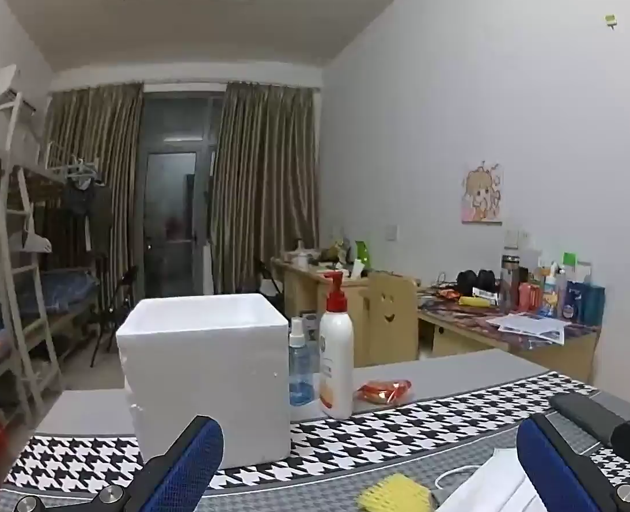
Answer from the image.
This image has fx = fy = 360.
> How far does the spot at (227, 148) lie from the point of view of this shot?
A: 6.774 m B: 2.142 m C: 1.205 m D: 3.809 m
D
> How far off is the spot at (330, 129) from whoever took this picture?
A: 3.831 m B: 8.105 m C: 1.811 m
A
> Work out how far the spot at (390, 452) is from the camera's viewpoint.
A: 0.362 m B: 0.182 m C: 0.091 m D: 0.721 m
A
> How far is the spot at (310, 311) from where the picture was taken?
A: 0.329 m B: 2.834 m C: 1.383 m D: 0.675 m
B
> What's the depth to the spot at (607, 397)?
A: 0.936 m B: 0.635 m C: 0.431 m
C
> Estimate how far from the lens the spot at (581, 298) is.
A: 0.596 m B: 1.037 m
B
